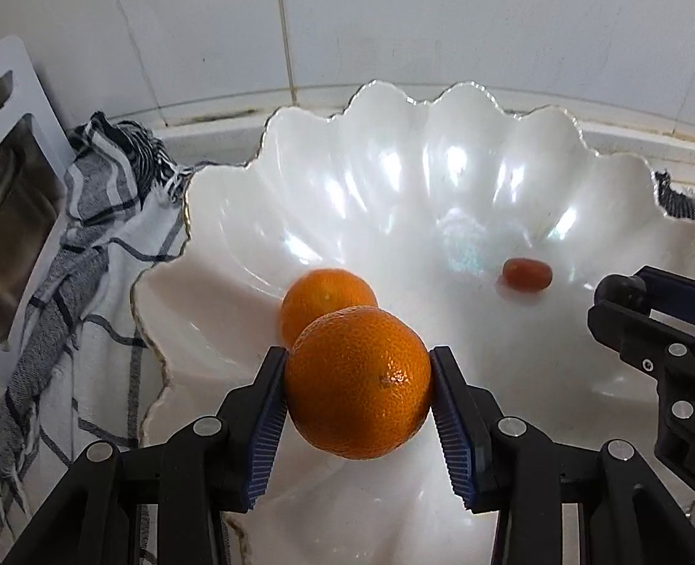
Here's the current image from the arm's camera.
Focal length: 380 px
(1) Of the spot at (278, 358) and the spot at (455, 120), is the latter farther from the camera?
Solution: Yes.
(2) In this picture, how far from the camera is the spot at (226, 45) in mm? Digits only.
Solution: 203
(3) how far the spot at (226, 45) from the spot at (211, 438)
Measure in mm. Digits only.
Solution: 234
